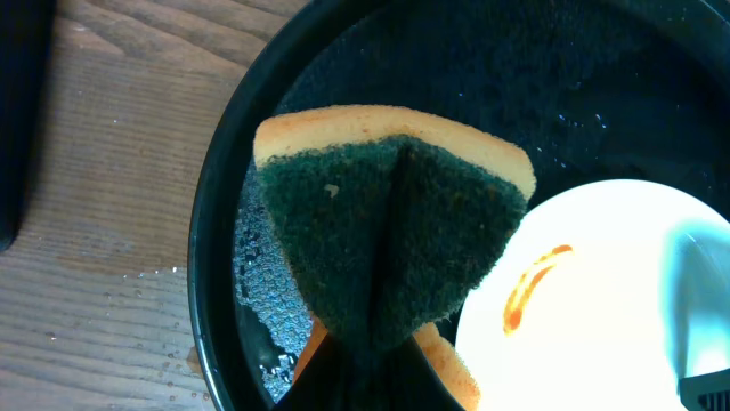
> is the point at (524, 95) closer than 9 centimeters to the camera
No
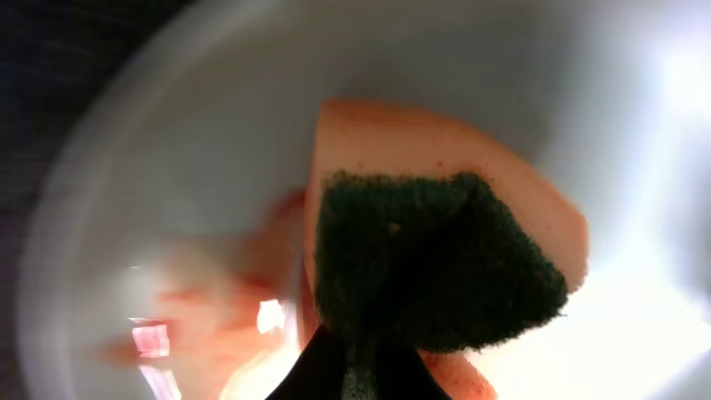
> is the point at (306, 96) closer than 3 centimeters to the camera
No
